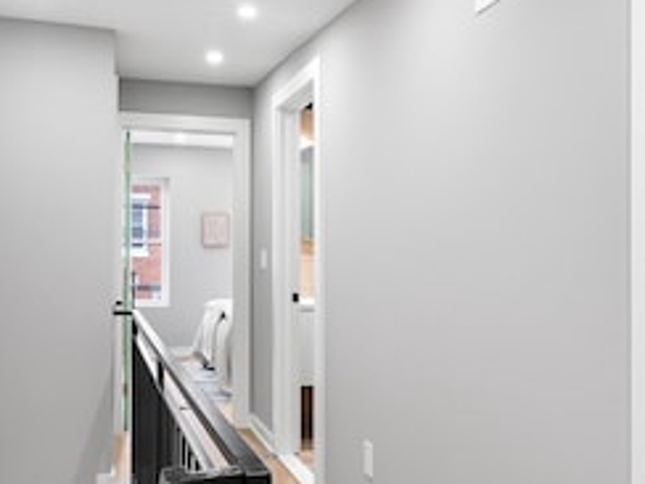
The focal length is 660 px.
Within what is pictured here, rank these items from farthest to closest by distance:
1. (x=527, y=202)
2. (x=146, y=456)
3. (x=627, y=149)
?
(x=146, y=456), (x=527, y=202), (x=627, y=149)

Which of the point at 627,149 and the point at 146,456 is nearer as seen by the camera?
the point at 627,149

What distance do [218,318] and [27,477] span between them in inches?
123

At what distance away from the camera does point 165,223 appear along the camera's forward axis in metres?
8.33

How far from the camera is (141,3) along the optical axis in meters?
3.18

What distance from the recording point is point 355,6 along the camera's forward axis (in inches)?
123

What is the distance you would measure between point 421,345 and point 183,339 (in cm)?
622

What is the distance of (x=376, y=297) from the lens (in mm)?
2923

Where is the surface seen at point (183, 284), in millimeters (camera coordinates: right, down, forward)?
(-1796, 538, 8366)

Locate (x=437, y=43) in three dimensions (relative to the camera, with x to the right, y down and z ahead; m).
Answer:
(0.41, -0.72, 2.42)

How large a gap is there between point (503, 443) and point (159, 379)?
1.21 metres

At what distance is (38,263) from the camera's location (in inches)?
139

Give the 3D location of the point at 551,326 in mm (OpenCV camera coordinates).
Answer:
(613, 228, 1831)

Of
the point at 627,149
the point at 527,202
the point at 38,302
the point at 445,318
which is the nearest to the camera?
the point at 627,149

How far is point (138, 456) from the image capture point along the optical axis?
3.11 metres

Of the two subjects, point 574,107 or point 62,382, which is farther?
point 62,382

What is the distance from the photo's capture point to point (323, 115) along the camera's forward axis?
345cm

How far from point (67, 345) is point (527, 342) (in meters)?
2.63

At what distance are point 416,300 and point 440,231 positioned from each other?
33cm

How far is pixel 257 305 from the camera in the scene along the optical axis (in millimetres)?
4846

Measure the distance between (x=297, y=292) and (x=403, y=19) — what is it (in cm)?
200

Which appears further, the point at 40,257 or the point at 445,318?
the point at 40,257

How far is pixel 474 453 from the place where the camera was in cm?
220
